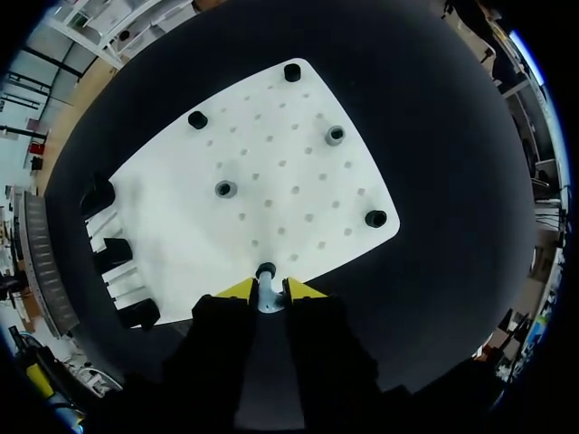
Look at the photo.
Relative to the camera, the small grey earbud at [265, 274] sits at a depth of 5 inches.
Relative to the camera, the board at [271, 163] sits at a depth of 5 inches.
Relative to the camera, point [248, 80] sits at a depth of 5 inches.
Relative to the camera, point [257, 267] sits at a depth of 5 inches.
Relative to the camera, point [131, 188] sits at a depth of 5 inches.
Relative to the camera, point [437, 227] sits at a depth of 5 inches.
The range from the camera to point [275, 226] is 5 inches.
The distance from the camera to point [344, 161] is 5 inches.
